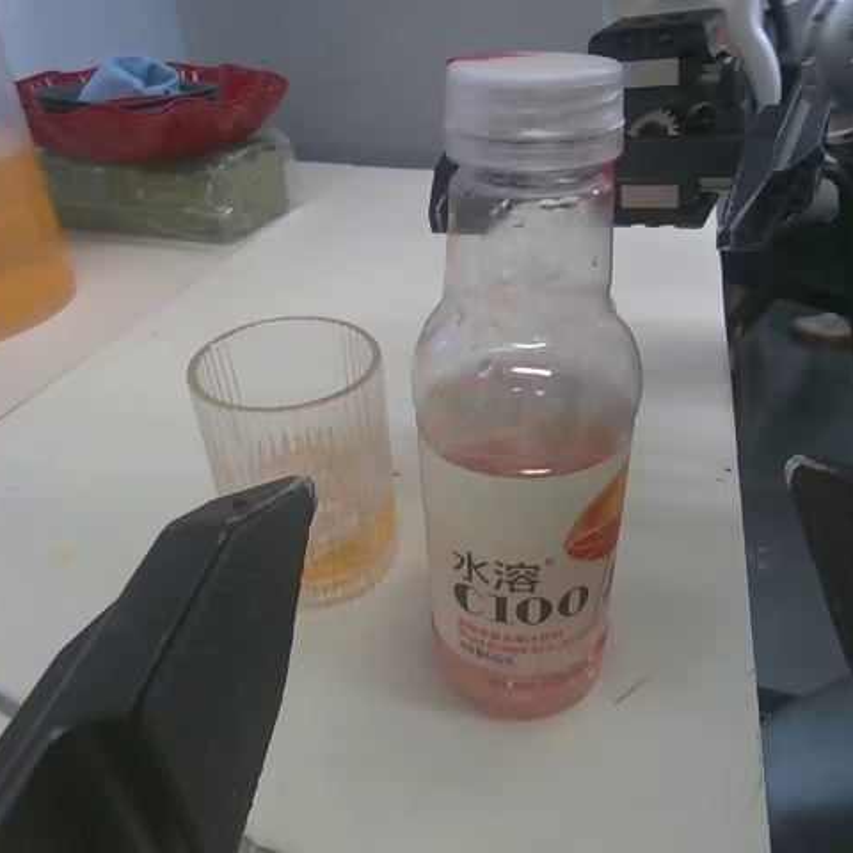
Is the juice bottle at <526, 359> more than 30 millimeters in width? Yes or no? yes
dist the white cap at <521, 111> to the juice bottle at <526, 359>? approx. 57 millimeters
